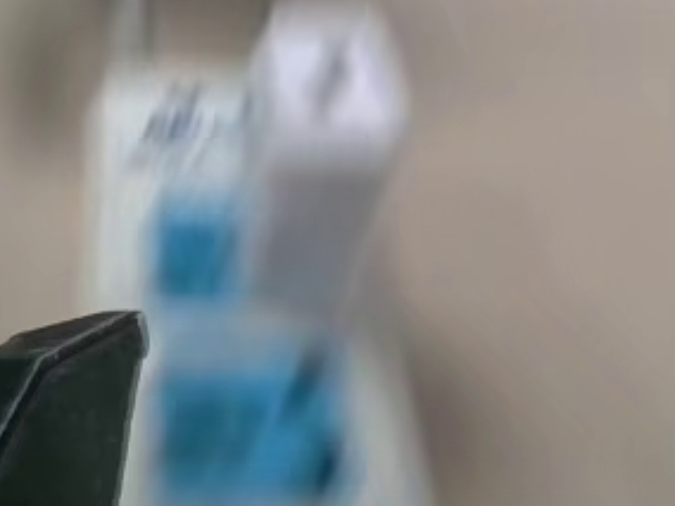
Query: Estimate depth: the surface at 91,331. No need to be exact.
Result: 4in, roughly.
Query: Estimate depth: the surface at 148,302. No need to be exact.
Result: 8in, roughly.
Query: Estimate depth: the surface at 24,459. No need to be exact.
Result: 3in, roughly.
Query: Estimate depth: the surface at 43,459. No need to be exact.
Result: 3in, roughly.
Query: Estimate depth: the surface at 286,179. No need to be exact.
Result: 7in, roughly.
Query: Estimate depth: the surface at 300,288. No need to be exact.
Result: 8in, roughly.
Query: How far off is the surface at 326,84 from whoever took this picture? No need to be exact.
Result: Around 7in.
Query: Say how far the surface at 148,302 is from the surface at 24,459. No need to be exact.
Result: The distance is about 5in.
